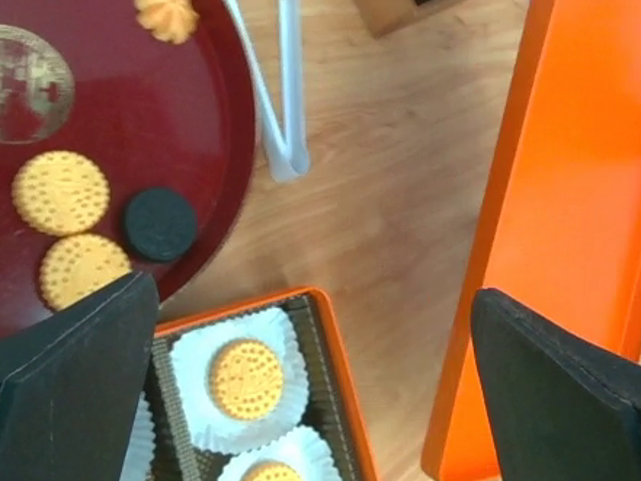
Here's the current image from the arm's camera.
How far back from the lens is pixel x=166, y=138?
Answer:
0.399 meters.
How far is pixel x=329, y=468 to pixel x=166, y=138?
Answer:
0.235 meters.
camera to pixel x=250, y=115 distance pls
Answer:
0.421 meters.
